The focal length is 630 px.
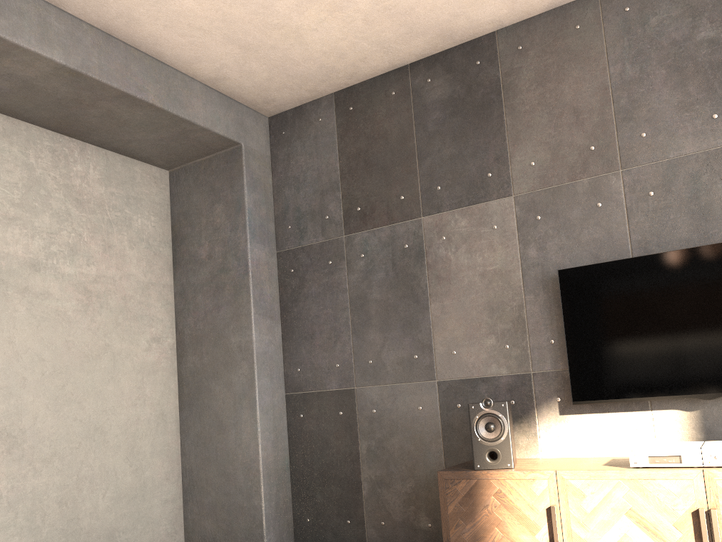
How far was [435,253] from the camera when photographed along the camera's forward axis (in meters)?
3.90

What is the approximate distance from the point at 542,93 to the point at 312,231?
1.71 meters

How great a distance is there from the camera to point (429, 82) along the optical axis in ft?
13.4

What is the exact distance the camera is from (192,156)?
4595 mm

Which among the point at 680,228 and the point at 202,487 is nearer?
the point at 680,228

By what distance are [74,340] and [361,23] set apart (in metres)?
2.55

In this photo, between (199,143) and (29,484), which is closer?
(29,484)

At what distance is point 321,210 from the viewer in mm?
4398

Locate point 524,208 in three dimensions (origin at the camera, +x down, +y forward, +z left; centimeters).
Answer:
(-35, 364, -93)

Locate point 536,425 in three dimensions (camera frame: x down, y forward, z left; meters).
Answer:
(0.85, 3.43, -0.97)

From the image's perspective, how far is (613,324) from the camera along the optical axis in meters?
3.22

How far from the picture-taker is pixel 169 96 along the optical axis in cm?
394

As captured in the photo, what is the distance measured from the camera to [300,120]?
15.1 ft

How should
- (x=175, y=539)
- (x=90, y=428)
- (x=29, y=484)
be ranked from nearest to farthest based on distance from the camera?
(x=29, y=484) < (x=90, y=428) < (x=175, y=539)

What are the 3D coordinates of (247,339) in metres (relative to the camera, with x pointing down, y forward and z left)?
(0.46, 4.22, 0.77)

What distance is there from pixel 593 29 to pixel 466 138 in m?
0.88

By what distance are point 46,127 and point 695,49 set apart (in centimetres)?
371

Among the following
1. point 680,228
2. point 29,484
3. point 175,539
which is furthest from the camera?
point 175,539

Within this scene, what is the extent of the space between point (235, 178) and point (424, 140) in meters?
1.35

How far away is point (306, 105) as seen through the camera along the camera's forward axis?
15.1 ft

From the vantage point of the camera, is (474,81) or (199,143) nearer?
(474,81)

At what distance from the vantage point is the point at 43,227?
12.7 ft

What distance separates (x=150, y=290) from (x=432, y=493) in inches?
94.1
